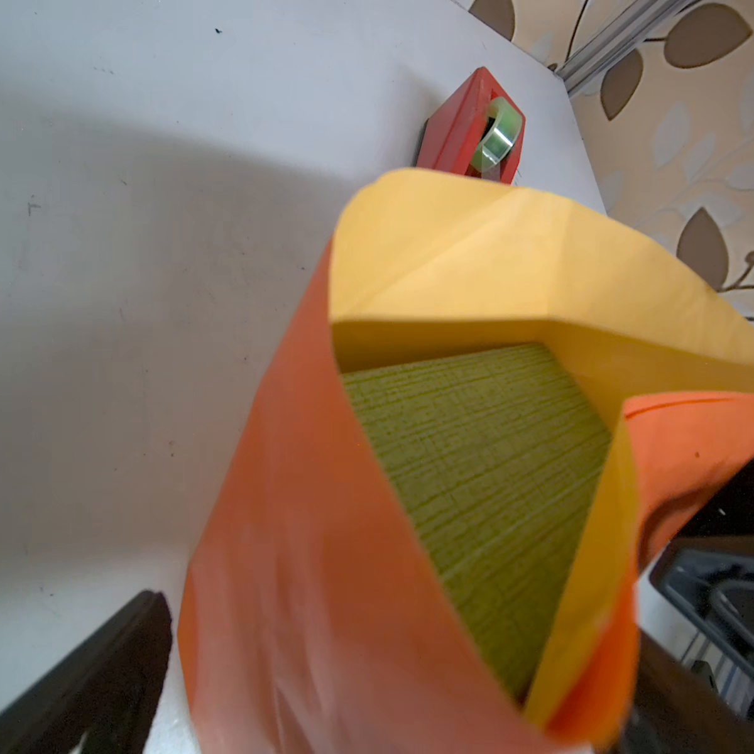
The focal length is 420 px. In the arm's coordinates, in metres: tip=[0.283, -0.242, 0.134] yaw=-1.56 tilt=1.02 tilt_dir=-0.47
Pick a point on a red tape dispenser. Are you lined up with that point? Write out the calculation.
Red tape dispenser: pixel (472, 137)
Spot straight below the gripper: (199, 594)
Gap right in the picture ≈ 0.125 m
Gap up in the picture ≈ 0.276 m
Picture right, in the arm's axes = (cos(yaw), sin(yaw)) = (cos(-1.56), sin(-1.56)) = (0.011, -1.000)
Picture up, in the arm's axes = (-sin(yaw), cos(yaw)) = (1.000, 0.011)
Move = gap right * picture right + gap up * picture up = 0.125 * (0.011, -1.000) + 0.276 * (1.000, 0.011) = (0.277, -0.122) m
Goal = tip + move = (0.283, -0.242) + (0.277, -0.122) = (0.560, -0.364) m
Length of the move = sqrt(0.277^2 + (-0.122)^2) = 0.303 m
Lined up (within 0.02 m)? 0.303 >= 0.02, so no
